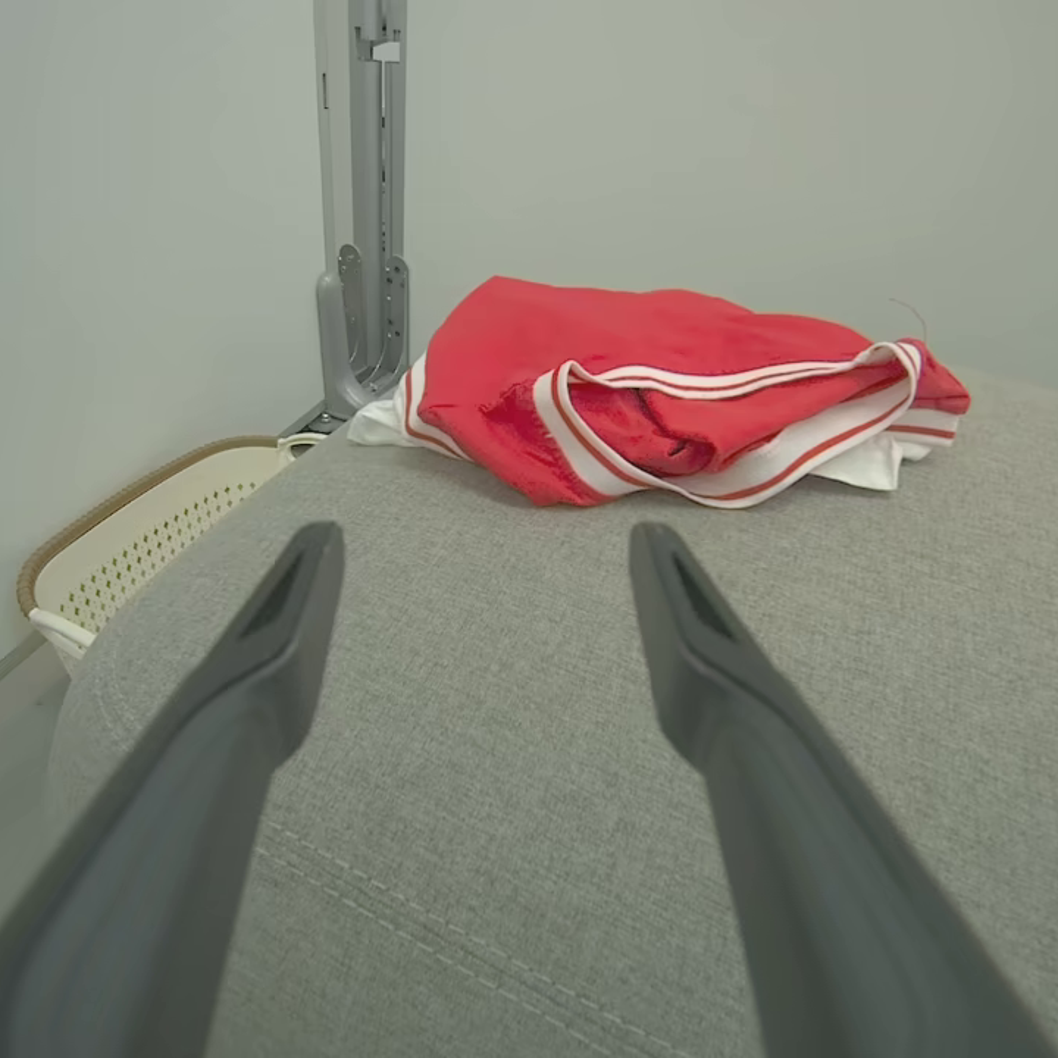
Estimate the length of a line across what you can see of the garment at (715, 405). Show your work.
Actual span ≈ 26.4 cm
Edges: (399, 382), (956, 423)
Span in the image = √((956 - 399)² + (423 - 382)²) = 559 px
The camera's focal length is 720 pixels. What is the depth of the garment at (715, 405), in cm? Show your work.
Depth = focal length × actual span / span in the image = 720 × 26.4 / 559 = 34.0 cm
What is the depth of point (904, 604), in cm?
26.7
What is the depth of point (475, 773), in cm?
22.2
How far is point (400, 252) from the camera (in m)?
0.982
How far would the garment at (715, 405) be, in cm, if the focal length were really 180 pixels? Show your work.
Depth = focal length × actual span / span in the image = 180 × 26.4 / 559 = 8.5 cm
